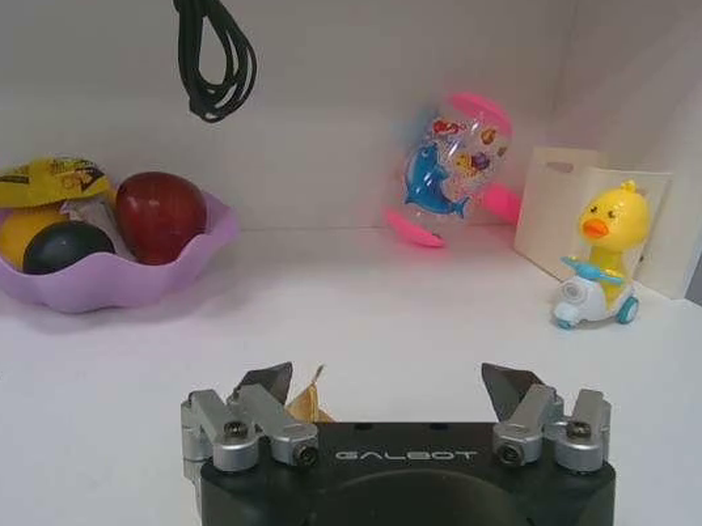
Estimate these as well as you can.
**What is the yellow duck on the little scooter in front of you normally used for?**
Playing with as a toy

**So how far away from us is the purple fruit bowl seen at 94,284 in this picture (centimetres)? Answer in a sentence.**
The distance from the camera to the purple fruit bowl seen at 94,284 comes out to 35.4 cm.

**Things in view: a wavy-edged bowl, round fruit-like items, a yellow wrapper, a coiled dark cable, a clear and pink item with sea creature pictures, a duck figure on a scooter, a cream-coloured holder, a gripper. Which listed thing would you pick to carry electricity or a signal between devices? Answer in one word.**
Cable

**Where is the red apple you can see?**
The red apple is in the purple bowl with the wavy rim.

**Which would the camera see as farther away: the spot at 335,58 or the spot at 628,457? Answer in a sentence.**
Of the spot at 335,58 and the spot at 628,457, the camera is farther from the spot at 335,58.

